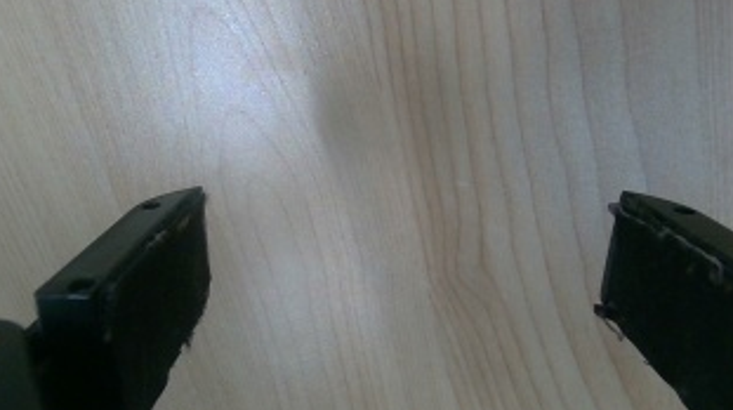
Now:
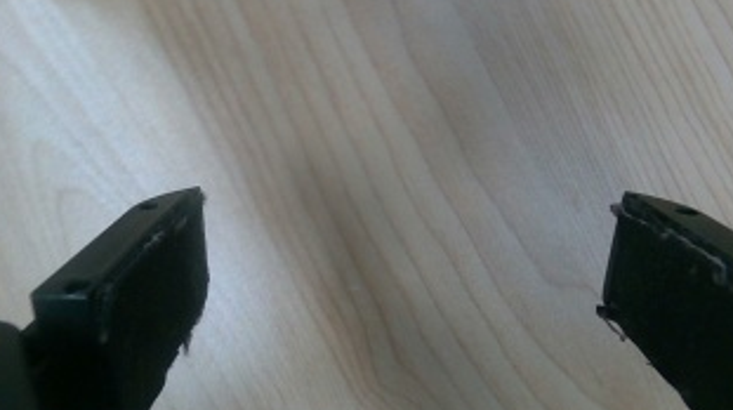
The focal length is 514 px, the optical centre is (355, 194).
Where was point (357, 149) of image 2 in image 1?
[512, 41]
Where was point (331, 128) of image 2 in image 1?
[492, 10]
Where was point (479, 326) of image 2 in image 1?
[571, 253]
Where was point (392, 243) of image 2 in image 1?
[514, 151]
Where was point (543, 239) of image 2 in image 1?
[672, 189]
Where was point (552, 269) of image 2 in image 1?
hidden
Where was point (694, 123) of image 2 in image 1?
out of view
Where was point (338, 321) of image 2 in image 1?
[435, 210]
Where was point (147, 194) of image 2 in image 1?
[281, 33]
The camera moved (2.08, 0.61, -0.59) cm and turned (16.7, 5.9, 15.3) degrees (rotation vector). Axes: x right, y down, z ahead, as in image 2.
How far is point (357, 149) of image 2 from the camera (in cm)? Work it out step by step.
Same point in image 1: (512, 41)
Lens distortion: small
Without the rotation = (512, 41) rotated by (-16.7, -5.9, -15.3) degrees = (427, 169)
Shift in x = 427 - 357 = 70 px
Pixels from centre = 427 - 355 = 72 px
Depth = (focal length * move right - pixels from centre * move ahead) / shift = (514 * 2.08 - 72 * (-0.59)) / 70 = (1069.12 - (-42.48)) / 70 = 1111.6 / 70 = 15.9 cm
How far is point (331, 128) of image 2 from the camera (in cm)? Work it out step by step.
Same point in image 1: (492, 10)
Lens distortion: small
Without the rotation = (492, 10) rotated by (-16.7, -5.9, -15.3) degrees = (400, 147)
Shift in x = 400 - 331 = 69 px
Pixels from centre = 400 - 355 = 45 px
Depth = (focal length * move right - pixels from centre * move ahead) / shift = (514 * 2.08 - 45 * (-0.59)) / 69 = (1069.12 - (-26.55)) / 69 = 1095.67 / 69 = 15.9 cm
